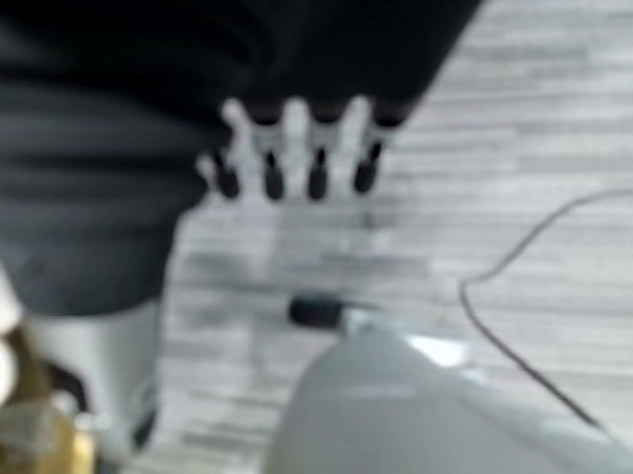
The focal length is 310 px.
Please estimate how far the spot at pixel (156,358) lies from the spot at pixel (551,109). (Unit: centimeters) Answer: About 84.7 centimeters, straight-line.
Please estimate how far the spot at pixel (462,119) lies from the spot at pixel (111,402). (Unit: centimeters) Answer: About 76.7 centimeters, straight-line.
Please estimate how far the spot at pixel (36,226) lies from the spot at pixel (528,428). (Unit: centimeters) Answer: About 22.7 centimeters, straight-line.
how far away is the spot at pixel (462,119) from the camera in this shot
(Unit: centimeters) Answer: Maybe 67.0 centimeters.
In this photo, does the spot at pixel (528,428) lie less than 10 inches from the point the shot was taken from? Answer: yes
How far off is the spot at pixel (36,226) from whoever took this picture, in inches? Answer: Roughly 4.6 inches.
